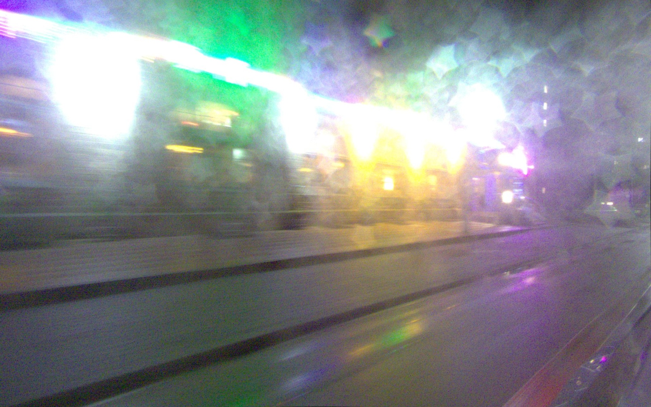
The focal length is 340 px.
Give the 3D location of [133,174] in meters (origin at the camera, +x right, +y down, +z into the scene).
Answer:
(-4.69, -0.60, 8.44)

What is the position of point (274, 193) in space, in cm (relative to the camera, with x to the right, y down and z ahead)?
(-152, -19, 1104)

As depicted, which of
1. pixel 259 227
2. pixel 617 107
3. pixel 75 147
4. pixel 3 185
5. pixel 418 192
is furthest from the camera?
pixel 617 107

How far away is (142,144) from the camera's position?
27.9 feet

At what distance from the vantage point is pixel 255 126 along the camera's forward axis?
432 inches

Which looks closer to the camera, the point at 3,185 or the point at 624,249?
the point at 3,185

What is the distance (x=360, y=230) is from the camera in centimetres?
1182

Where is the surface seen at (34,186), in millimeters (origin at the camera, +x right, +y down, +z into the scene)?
(-6334, -288, 7429)

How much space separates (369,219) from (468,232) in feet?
12.6

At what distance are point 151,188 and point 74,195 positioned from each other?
164 cm

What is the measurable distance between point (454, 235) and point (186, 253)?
8937 mm

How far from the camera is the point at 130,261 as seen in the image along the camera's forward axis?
6.05 m

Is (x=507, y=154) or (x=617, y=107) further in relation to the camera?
(x=617, y=107)

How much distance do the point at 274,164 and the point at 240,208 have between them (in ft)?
7.21

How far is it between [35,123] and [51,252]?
3.15 metres

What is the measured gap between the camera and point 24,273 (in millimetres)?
5099

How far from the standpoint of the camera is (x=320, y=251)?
25.8 feet

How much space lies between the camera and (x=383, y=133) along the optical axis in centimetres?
1536

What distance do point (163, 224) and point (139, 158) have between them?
1.72 metres

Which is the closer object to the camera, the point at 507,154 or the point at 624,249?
the point at 624,249

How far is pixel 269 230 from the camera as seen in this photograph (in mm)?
10765

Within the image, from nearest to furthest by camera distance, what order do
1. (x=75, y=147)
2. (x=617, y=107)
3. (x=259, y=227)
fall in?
(x=75, y=147) < (x=259, y=227) < (x=617, y=107)

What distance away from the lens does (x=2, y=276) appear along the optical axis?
488cm
